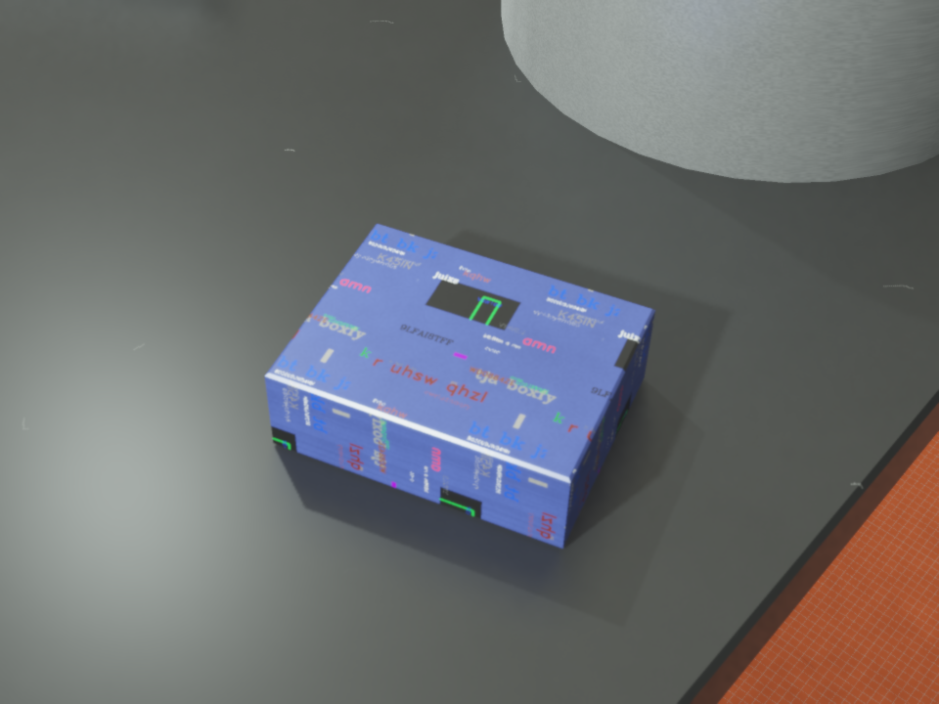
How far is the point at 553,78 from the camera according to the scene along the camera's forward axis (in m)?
0.494

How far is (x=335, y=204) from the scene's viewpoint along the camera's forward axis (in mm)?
461

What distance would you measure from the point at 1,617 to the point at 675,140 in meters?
0.262

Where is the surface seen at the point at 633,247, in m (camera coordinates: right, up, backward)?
(0.053, 0.033, -0.450)

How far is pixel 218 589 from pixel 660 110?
8.62 inches

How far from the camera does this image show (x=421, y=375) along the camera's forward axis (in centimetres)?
37.0

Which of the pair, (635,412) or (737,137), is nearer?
(635,412)

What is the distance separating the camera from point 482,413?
0.362 m

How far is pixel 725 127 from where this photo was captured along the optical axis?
0.461 m

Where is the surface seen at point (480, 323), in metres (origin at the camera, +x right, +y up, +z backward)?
(0.003, 0.008, -0.384)

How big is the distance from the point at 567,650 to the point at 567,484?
4.1cm

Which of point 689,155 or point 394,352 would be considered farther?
point 689,155

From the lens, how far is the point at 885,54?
0.438 m

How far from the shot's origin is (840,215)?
463 millimetres

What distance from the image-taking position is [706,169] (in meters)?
0.476

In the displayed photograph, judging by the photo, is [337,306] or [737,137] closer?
[337,306]

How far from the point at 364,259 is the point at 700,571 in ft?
0.421
